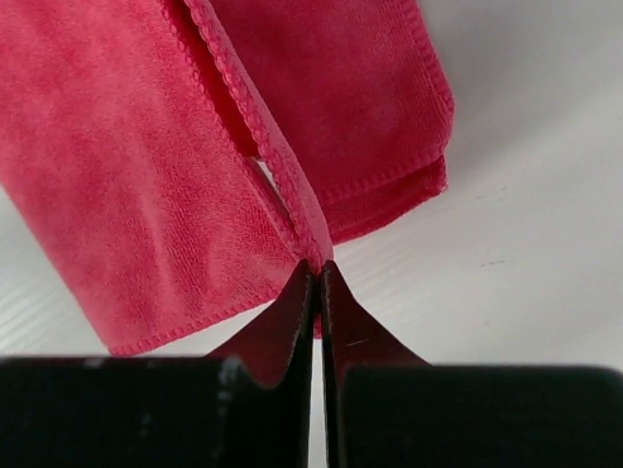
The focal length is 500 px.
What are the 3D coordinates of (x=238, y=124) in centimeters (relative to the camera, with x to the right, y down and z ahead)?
(-2.6, -4.0, 17.7)

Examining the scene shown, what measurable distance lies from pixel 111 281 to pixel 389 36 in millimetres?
147

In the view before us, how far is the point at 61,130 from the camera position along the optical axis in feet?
0.63

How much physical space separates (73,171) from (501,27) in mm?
174

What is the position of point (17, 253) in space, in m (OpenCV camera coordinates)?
(-0.130, 0.008, 0.222)

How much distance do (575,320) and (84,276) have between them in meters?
0.22

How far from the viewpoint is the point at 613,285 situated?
22.6cm

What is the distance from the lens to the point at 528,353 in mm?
243

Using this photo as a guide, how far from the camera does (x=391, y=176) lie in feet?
0.65

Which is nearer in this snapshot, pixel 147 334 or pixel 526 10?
pixel 526 10

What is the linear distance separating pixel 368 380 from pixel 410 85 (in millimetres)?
169

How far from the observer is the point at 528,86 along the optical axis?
19.2cm

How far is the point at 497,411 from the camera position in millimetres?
34

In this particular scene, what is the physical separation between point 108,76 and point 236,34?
0.05 metres

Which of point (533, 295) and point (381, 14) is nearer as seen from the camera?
point (381, 14)

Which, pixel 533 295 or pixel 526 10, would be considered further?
pixel 533 295

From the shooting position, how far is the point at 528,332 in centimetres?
23.8

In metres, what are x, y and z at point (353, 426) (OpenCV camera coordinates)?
(0.003, 0.013, 0.035)

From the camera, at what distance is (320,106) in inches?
7.45

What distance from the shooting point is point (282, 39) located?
0.18 m
